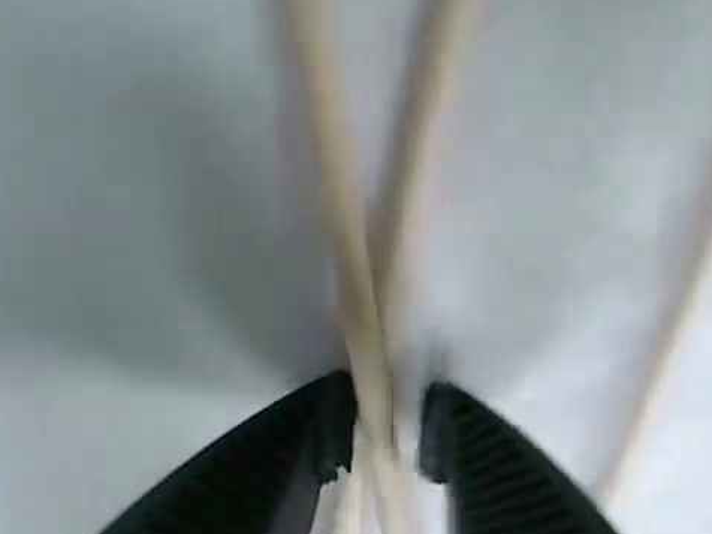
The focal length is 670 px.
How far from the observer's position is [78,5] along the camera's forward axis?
0.105 meters

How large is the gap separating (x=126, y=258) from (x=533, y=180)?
0.072 metres

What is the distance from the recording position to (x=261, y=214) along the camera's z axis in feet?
0.382

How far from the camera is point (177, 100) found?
0.359 ft

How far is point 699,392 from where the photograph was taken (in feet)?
0.415

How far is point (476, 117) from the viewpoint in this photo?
109 millimetres

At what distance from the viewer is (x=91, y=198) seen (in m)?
0.116

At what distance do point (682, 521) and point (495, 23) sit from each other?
0.358 ft

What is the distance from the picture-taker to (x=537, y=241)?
0.384 ft

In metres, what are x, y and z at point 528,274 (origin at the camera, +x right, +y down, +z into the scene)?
(0.031, 0.001, 0.120)

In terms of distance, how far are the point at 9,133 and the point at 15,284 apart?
2.8cm

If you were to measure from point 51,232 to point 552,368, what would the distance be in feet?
0.309

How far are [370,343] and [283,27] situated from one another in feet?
0.186

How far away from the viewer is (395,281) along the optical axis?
12.3 centimetres

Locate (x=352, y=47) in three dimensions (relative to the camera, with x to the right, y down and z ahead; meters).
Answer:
(-0.001, -0.034, 0.106)

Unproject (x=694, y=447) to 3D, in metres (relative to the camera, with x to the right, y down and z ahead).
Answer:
(0.068, 0.036, 0.132)

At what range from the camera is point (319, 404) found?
4.62 inches

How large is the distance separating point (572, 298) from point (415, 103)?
0.045 metres
